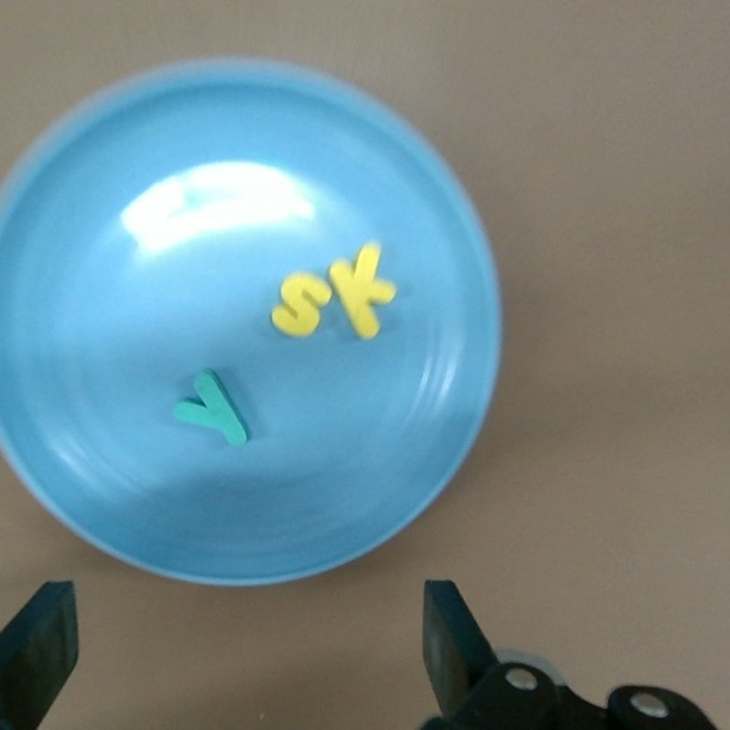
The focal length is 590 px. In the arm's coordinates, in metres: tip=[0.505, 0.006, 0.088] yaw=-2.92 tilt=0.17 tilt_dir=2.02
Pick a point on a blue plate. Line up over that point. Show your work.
Blue plate: pixel (221, 440)
Where the gripper would land: (256, 465)
Error right in the picture ≈ -0.014 m
Error up in the picture ≈ 0.011 m
Picture right, in the arm's axes = (cos(yaw), sin(yaw)) = (cos(-2.92), sin(-2.92)) = (-0.976, -0.220)
Picture up, in the arm's axes = (-sin(yaw), cos(yaw)) = (0.220, -0.976)
Move = error right × picture right + error up × picture up = -0.014 × (-0.976, -0.220) + 0.011 × (0.220, -0.976) = (0.016, -0.008) m
New position = tip + move = (0.505, 0.006) + (0.016, -0.008) = (0.521, -0.002) m
Length of the move = √(0.016² + (-0.008)²) = 0.018 m
Lined up before the move (within 0.02 m)? 0.018 < 0.02, so yes
